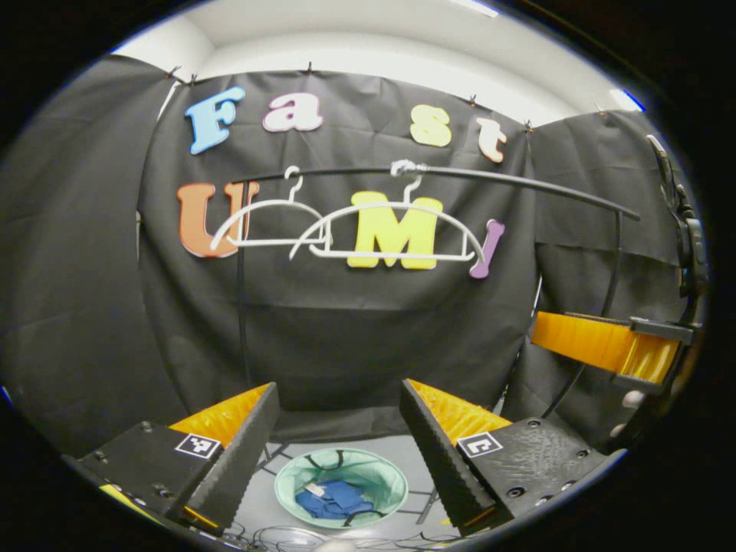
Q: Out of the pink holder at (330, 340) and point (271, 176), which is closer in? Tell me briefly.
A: I don't see the pink holder anywhere in the frame.
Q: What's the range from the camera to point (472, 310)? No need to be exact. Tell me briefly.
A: Seen from the camera, point (472, 310) lies at a depth of 88 centimetres.
